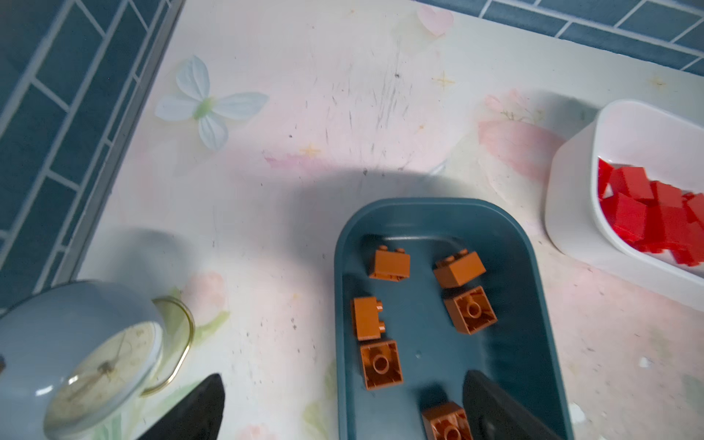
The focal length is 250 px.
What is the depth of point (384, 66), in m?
0.317
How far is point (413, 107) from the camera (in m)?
0.306
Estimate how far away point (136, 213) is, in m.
0.243
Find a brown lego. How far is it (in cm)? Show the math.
Position in the image: (460, 268)
Opposite edges: (437, 279), (479, 259)
Span in pixels = sqrt((479 - 437)^2 + (279 - 259)^2) = 47 px
Actual span ≈ 4.3 cm
Distance = focal length * actual span / span in pixels = 250 * 4.3 / 47 = 22.9 cm
